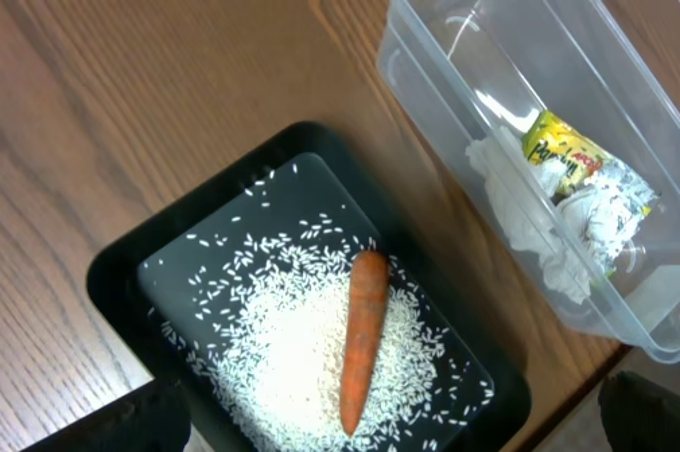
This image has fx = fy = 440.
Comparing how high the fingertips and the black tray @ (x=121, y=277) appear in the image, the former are lower.
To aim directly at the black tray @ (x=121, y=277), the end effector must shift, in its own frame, down.
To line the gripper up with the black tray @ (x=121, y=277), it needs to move 18.1 cm left.
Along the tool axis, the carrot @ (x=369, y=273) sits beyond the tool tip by 19.9 cm.
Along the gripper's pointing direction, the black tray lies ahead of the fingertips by 18.0 cm.
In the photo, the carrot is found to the left of the gripper.
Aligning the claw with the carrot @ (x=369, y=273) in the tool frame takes 1.5 cm left and 8.4 cm down.
